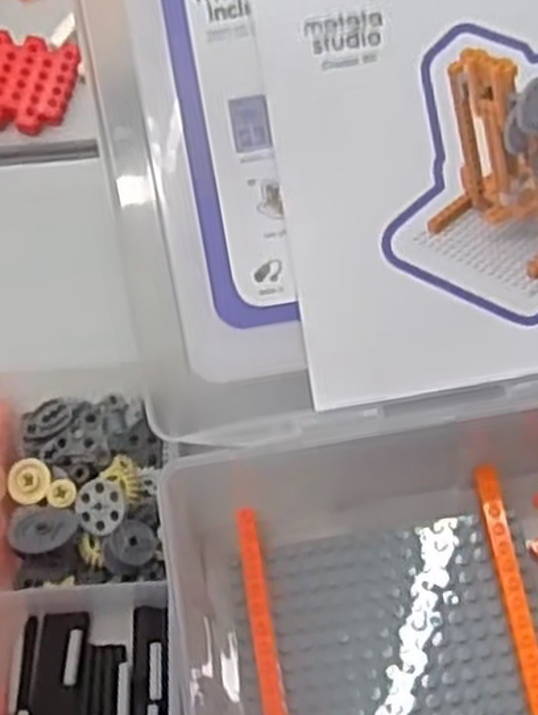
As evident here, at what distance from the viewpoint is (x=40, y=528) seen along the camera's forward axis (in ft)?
1.32

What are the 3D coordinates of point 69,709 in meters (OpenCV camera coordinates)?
(-0.081, 0.142, 0.384)

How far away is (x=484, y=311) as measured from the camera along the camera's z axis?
37.8 centimetres

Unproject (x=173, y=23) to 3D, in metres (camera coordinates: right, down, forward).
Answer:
(-0.035, -0.123, 0.393)

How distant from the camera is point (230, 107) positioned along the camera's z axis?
390 millimetres

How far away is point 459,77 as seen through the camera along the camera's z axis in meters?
0.39

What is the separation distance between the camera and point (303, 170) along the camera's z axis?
0.39 meters

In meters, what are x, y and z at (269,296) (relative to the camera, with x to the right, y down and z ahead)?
(0.001, -0.022, 0.383)

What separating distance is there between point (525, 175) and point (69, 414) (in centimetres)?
21.2

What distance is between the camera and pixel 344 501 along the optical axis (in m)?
0.42

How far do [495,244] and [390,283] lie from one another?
0.140 feet

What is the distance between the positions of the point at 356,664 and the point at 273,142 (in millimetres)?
209

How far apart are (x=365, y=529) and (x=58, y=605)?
134mm

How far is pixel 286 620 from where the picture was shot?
0.40 meters

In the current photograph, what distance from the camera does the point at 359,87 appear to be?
15.18 inches

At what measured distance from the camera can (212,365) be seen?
38.1cm

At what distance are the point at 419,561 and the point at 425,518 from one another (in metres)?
0.02

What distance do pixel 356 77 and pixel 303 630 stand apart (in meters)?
0.22
